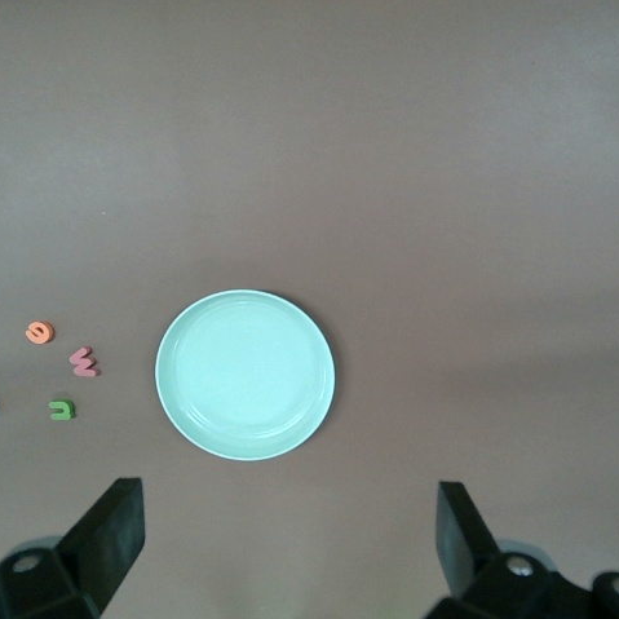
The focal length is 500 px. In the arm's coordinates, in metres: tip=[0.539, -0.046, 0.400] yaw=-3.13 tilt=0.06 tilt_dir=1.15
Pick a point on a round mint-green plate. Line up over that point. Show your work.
Round mint-green plate: pixel (244, 372)
Going straight down, the gripper lands at: (323, 302)
Offset right in the image ~ -0.091 m
Offset up in the image ~ -0.081 m
Image right, in the arm's axes = (cos(yaw), sin(yaw)) = (cos(-3.13), sin(-3.13)) = (-1.000, -0.012)
Image up, in the arm's axes = (-sin(yaw), cos(yaw)) = (0.012, -1.000)
Move = offset right * image right + offset up * image up = -0.091 * (-1.000, -0.012) + (-0.081) * (0.012, -1.000) = (0.090, 0.082) m
Target = tip + move = (0.539, -0.046) + (0.090, 0.082) = (0.629, 0.036) m
Length of the move = sqrt(0.090**2 + 0.082**2) = 0.122 m
Already lined up (within 0.02 m)? 0.122 >= 0.02, so no
